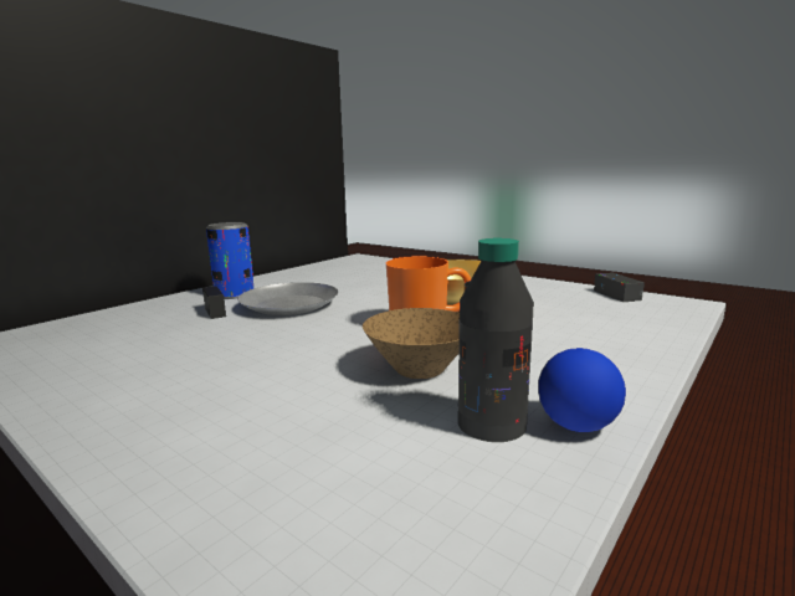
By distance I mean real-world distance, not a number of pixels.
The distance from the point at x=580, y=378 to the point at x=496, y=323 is 7.8 centimeters.
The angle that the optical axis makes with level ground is 16 degrees.
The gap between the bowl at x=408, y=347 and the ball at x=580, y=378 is 8.2 centimeters.
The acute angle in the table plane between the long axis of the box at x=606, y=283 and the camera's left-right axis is 76 degrees.
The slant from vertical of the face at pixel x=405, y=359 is 35 degrees.
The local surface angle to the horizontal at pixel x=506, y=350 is 90 degrees.
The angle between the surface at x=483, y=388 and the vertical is 0 degrees.
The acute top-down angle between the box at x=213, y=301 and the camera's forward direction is 28 degrees.
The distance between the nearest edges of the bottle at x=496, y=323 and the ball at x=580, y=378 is 0.8 centimeters.
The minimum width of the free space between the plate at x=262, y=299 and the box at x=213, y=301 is 2.0 centimeters.
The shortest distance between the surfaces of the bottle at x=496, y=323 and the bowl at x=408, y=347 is 3.9 centimeters.
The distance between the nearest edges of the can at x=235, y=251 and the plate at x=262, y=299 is 2.6 centimeters.
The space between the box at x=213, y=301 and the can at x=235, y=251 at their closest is 4.1 centimeters.
